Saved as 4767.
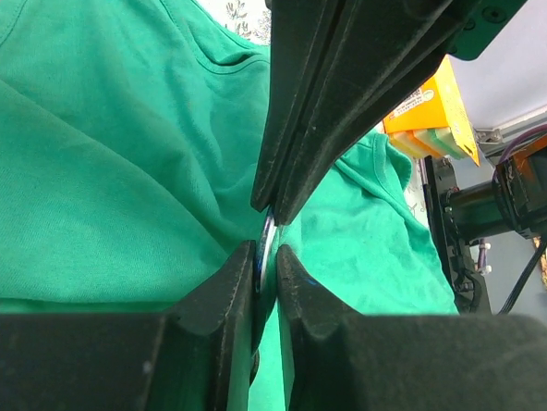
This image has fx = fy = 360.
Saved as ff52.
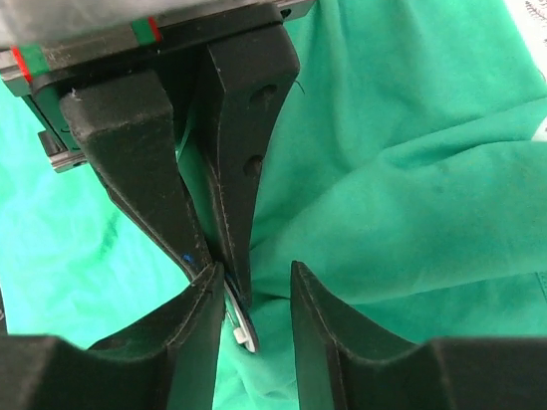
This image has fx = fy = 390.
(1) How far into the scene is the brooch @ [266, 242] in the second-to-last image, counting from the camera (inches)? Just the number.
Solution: 4.9
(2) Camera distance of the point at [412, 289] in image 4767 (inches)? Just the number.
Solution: 11.6
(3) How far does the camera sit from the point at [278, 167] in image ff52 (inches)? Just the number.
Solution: 8.4
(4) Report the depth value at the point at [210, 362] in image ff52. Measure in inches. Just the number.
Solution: 4.2
